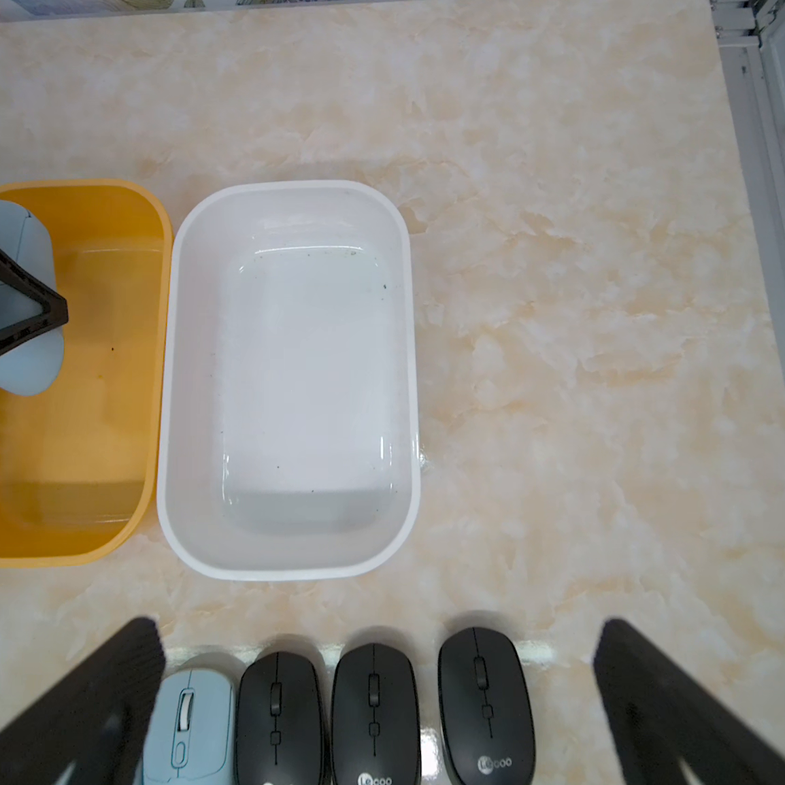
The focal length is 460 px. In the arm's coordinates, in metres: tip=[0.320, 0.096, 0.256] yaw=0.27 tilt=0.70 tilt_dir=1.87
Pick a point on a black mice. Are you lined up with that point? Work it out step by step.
Black mice: at (486, 712)
Where the gripper would land if lowered straight down: (389, 562)
Offset right in the image ≈ 0.060 m
Offset up in the image ≈ -0.086 m
Image right, in the arm's axes = (cos(yaw), sin(yaw)) = (cos(0.27), sin(0.27)) = (0.964, 0.267)
Image up, in the arm's axes = (-sin(yaw), cos(yaw)) = (-0.267, 0.964)
Move = offset right × image right + offset up × image up = 0.060 × (0.964, 0.267) + (-0.086) × (-0.267, 0.964) = (0.081, -0.067) m
New position = tip + move = (0.320, 0.096) + (0.081, -0.067) = (0.401, 0.029) m
Length of the move = √(0.081² + (-0.067)²) = 0.105 m
Lined up (within 0.02 m)? 0.105 ≥ 0.02, so no
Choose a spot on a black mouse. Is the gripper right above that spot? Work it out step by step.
Black mouse: at (377, 707)
Where the gripper would land if lowered straight down: (389, 562)
Offset right in the image ≈ -0.008 m
Offset up in the image ≈ -0.086 m
Image right, in the arm's axes = (cos(yaw), sin(yaw)) = (cos(0.27), sin(0.27)) = (0.964, 0.267)
Image up, in the arm's axes = (-sin(yaw), cos(yaw)) = (-0.267, 0.964)
Move = offset right × image right + offset up × image up = -0.008 × (0.964, 0.267) + (-0.086) × (-0.267, 0.964) = (0.015, -0.085) m
New position = tip + move = (0.320, 0.096) + (0.015, -0.085) = (0.335, 0.011) m
Length of the move = √(0.015² + (-0.085)²) = 0.086 m
Lined up (within 0.02 m)? 0.086 ≥ 0.02, so no
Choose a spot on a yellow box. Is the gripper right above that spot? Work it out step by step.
Yellow box: at (28, 474)
Where the gripper would land if lowered straight down: (389, 562)
Offset right in the image ≈ -0.277 m
Offset up in the image ≈ 0.052 m
Image right, in the arm's axes = (cos(yaw), sin(yaw)) = (cos(0.27), sin(0.27)) = (0.964, 0.267)
Image up, in the arm's axes = (-sin(yaw), cos(yaw)) = (-0.267, 0.964)
Move = offset right × image right + offset up × image up = -0.277 × (0.964, 0.267) + 0.052 × (-0.267, 0.964) = (-0.281, -0.024) m
New position = tip + move = (0.320, 0.096) + (-0.281, -0.024) = (0.039, 0.072) m
Length of the move = √((-0.281)² + (-0.024)²) = 0.282 m
Lined up (within 0.02 m)? 0.282 ≥ 0.02, so no
